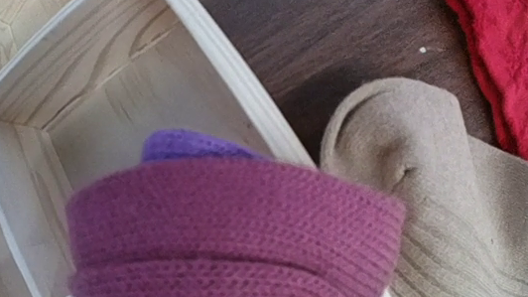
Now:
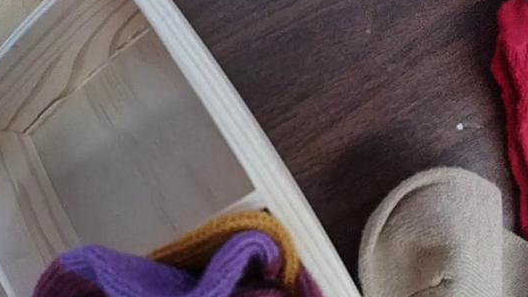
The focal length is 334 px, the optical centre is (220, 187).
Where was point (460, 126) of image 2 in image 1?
[422, 49]
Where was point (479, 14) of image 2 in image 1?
out of view
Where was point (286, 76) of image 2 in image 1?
[261, 15]
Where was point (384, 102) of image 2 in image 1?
[349, 31]
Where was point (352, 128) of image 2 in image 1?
[322, 53]
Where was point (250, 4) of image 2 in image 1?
out of view
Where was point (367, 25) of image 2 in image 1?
out of view
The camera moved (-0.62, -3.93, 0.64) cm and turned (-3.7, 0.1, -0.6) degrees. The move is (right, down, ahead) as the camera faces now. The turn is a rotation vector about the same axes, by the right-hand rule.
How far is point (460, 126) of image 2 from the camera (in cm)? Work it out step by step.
Same point in image 1: (422, 49)
Lens distortion: too large to triangulate
Depth ≈ 10.1 cm
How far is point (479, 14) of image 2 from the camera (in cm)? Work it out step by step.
Same point in image 1: out of view, so can't triangulate
Depth ≈ 9.4 cm
